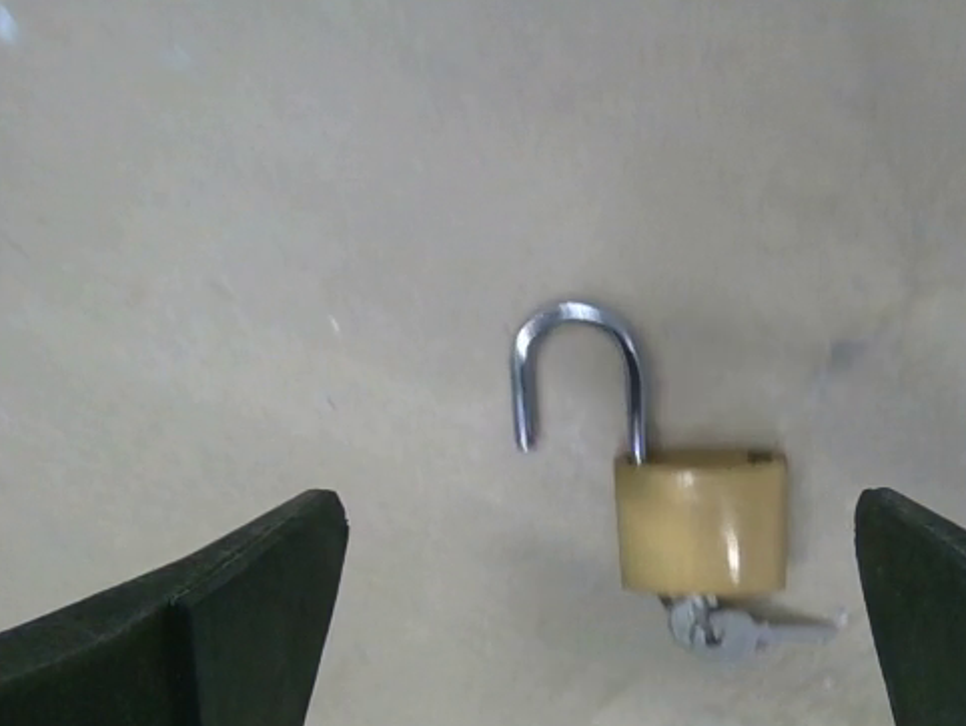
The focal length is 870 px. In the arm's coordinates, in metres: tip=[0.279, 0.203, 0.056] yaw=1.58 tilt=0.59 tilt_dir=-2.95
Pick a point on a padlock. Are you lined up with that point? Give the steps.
Padlock: at (700, 498)
Spot straight below the gripper: (624, 423)
Error right in the picture ≈ 0.017 m
Error up in the picture ≈ -0.013 m
Picture right, in the arm's axes = (cos(yaw), sin(yaw)) = (cos(1.58), sin(1.58)) = (-0.009, 1.000)
Picture up, in the arm's axes = (-sin(yaw), cos(yaw)) = (-1.000, -0.009)
Move = error right × picture right + error up × picture up = 0.017 × (-0.009, 1.000) + (-0.013) × (-1.000, -0.009) = (0.013, 0.017) m
Goal = tip + move = (0.279, 0.203) + (0.013, 0.017) = (0.292, 0.220) m
Length of the move = √(0.013² + 0.017²) = 0.021 m
Lined up (within 0.02 m)? 0.021 ≥ 0.02, so no
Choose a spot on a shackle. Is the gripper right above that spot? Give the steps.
Shackle: at (570, 311)
Spot straight below the gripper: (624, 423)
Error right in the picture ≈ -0.012 m
Error up in the picture ≈ 0.024 m
Picture right, in the arm's axes = (cos(yaw), sin(yaw)) = (cos(1.58), sin(1.58)) = (-0.009, 1.000)
Picture up, in the arm's axes = (-sin(yaw), cos(yaw)) = (-1.000, -0.009)
Move = error right × picture right + error up × picture up = -0.012 × (-0.009, 1.000) + 0.024 × (-1.000, -0.009) = (-0.024, -0.012) m
Goal = tip + move = (0.279, 0.203) + (-0.024, -0.012) = (0.255, 0.191) m
Length of the move = √((-0.024)² + (-0.012)²) = 0.027 m
Lined up (within 0.02 m)? 0.027 ≥ 0.02, so no
